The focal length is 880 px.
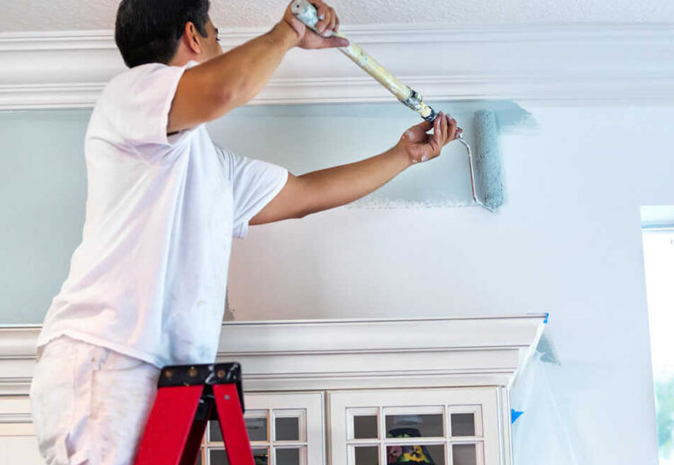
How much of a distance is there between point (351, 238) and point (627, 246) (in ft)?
2.25

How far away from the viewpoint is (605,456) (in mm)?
2070

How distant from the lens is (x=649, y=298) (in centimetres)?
233

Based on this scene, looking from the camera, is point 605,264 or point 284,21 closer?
point 284,21

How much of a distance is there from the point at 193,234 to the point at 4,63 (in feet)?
3.54

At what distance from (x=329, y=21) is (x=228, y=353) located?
2.24 feet

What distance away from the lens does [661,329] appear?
231 centimetres

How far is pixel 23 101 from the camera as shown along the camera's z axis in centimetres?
231

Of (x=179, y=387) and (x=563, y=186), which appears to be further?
(x=563, y=186)

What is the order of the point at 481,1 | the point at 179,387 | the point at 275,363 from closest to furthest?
the point at 179,387 → the point at 275,363 → the point at 481,1

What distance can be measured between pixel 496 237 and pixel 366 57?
761mm

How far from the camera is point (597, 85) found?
224 centimetres

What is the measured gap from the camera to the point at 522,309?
2.14m

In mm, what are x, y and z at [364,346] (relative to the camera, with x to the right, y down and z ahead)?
(54, 220, 1710)

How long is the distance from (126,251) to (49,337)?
18 cm

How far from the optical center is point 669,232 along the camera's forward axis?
231 cm

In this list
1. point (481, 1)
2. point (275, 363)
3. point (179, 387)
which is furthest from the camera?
point (481, 1)

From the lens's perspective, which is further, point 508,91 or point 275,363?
point 508,91

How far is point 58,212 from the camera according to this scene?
7.36 feet

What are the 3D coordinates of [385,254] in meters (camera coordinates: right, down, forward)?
(0.12, 0.05, 2.18)

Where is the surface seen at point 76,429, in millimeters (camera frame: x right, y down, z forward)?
(-381, 288, 1323)

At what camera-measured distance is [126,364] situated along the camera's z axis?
54.0 inches

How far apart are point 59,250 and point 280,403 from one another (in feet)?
2.62
